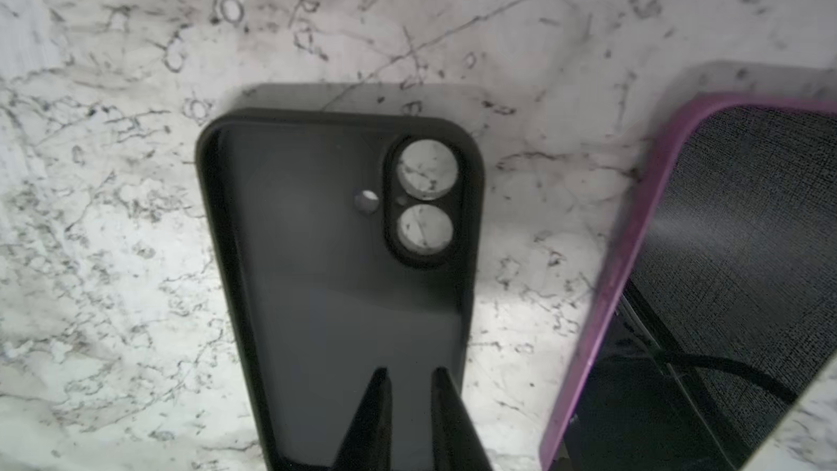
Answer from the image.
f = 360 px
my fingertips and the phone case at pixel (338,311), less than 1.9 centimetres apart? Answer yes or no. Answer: no
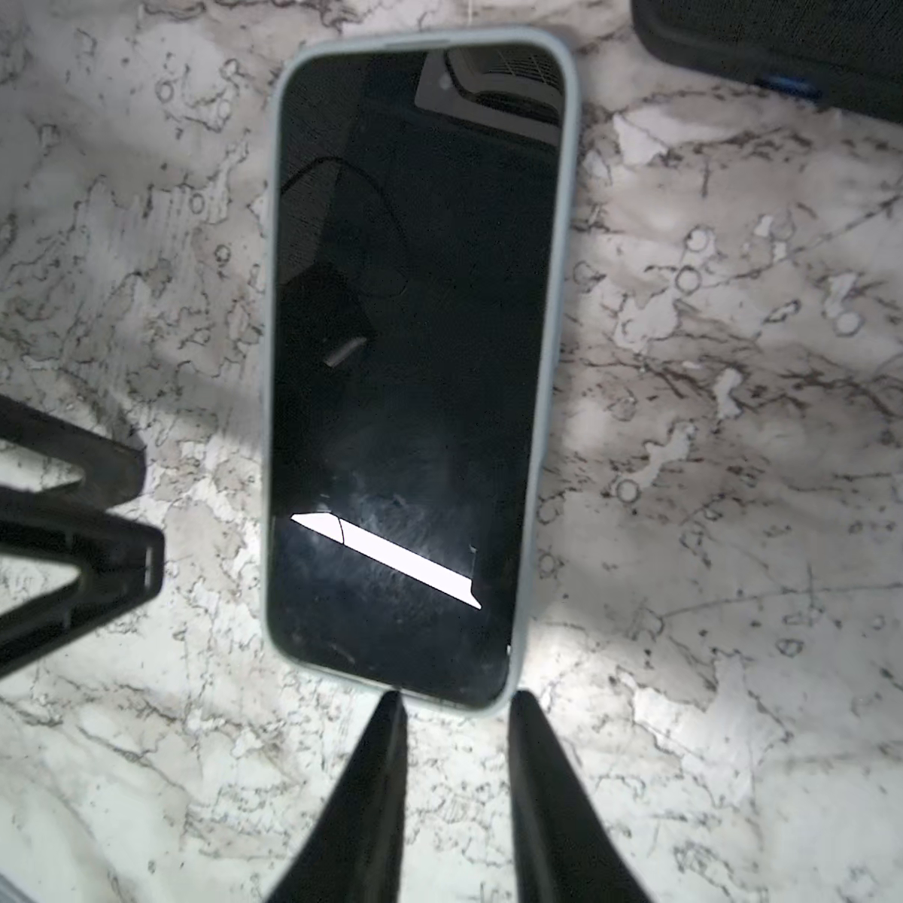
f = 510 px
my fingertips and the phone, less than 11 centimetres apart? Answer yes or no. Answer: yes
